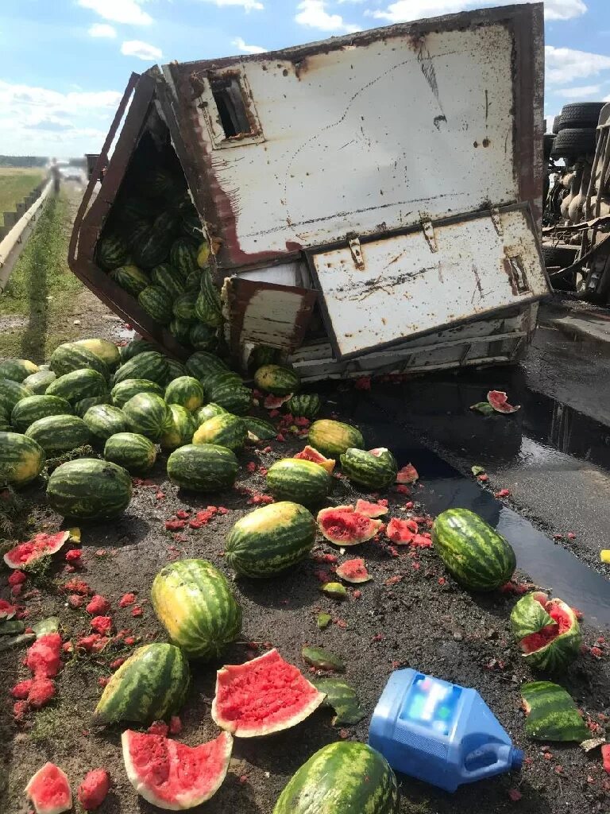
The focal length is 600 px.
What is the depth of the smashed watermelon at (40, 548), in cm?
341.4
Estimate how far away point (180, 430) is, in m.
4.590
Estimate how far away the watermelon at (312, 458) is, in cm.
441.4
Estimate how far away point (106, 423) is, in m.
4.469
